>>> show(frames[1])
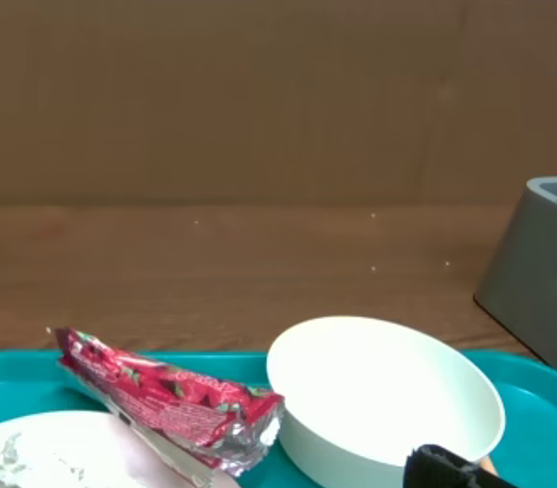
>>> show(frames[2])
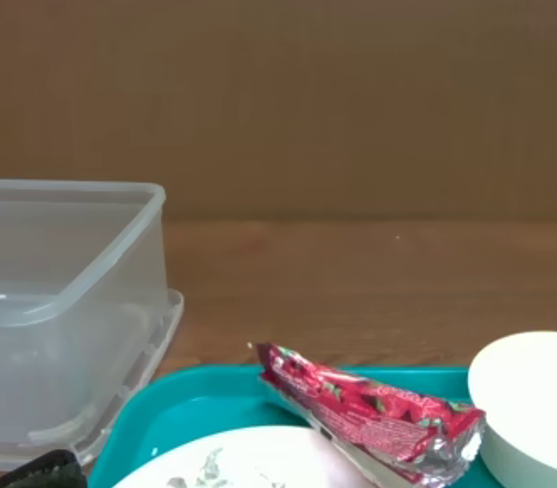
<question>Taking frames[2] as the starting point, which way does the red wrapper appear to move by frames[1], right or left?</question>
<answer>left</answer>
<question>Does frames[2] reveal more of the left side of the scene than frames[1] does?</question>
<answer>yes</answer>
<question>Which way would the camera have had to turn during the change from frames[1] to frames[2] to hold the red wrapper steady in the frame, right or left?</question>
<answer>right</answer>
